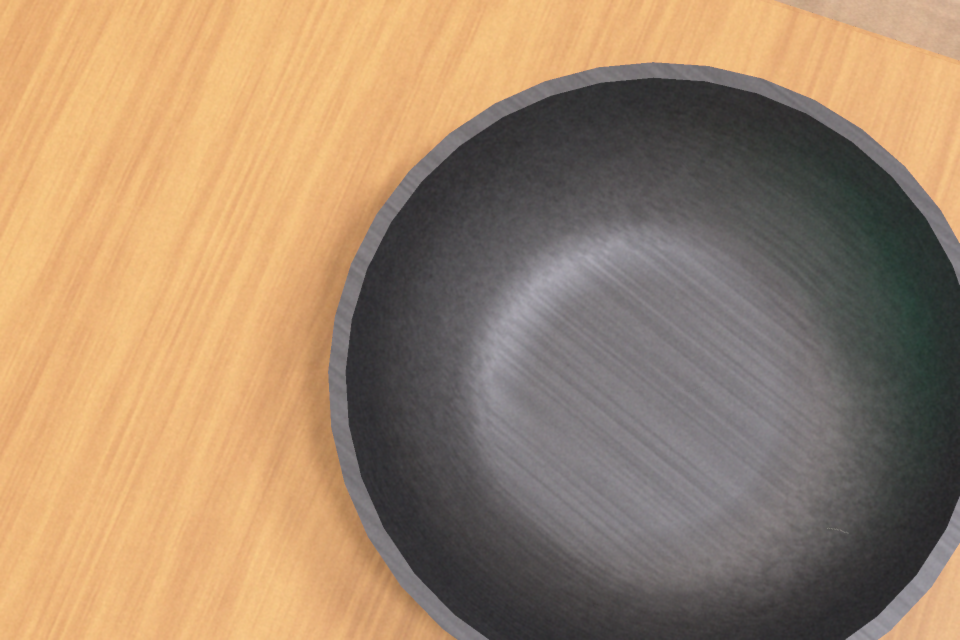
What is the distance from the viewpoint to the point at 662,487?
0.987 ft

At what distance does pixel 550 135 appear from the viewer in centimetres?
30.0

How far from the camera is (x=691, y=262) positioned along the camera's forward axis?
31.2cm

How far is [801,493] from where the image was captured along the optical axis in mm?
298

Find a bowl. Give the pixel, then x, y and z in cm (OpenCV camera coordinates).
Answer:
(655,368), at (3.3, 0.9, 30.7)

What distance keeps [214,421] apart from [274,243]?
3.7 cm

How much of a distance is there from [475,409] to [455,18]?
82 millimetres

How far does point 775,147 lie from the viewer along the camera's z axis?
298 mm

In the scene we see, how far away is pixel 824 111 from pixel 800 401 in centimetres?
5.4

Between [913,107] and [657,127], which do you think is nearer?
[657,127]

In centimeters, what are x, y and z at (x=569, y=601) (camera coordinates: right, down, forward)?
(1.6, 5.0, 28.9)

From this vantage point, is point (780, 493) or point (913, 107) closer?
point (780, 493)

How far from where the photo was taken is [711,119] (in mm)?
299

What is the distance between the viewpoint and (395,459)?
28.9 centimetres

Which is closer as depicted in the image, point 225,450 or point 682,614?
point 682,614

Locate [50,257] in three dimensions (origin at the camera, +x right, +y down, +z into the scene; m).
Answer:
(-0.084, -0.012, 0.322)

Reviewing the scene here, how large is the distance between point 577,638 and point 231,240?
0.341 ft

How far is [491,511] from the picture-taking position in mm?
298
